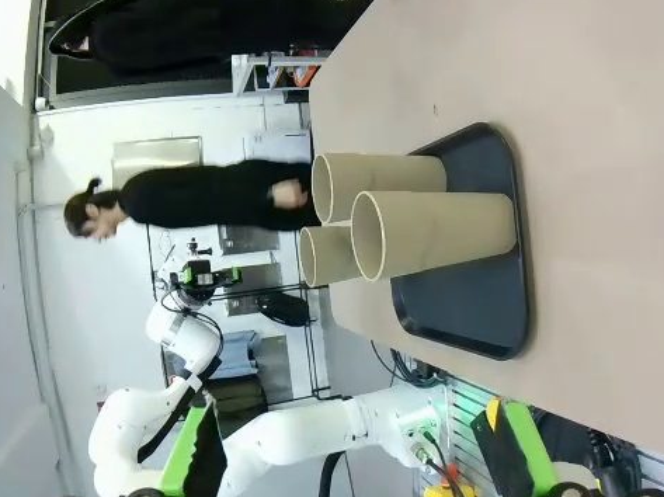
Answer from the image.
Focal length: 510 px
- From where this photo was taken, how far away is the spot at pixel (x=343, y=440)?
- It's about 97.0 centimetres away.
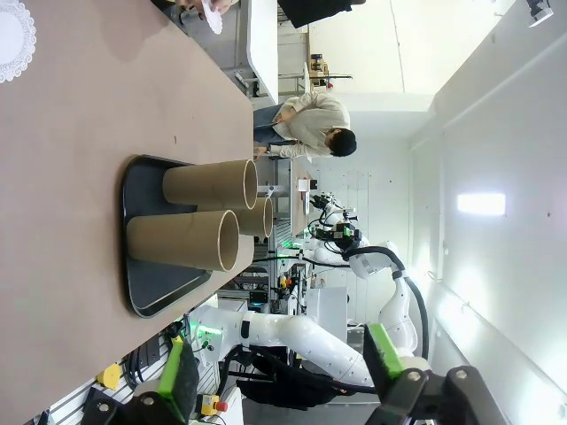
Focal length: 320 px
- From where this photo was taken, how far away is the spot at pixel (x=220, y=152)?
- It's about 82.5 centimetres away.
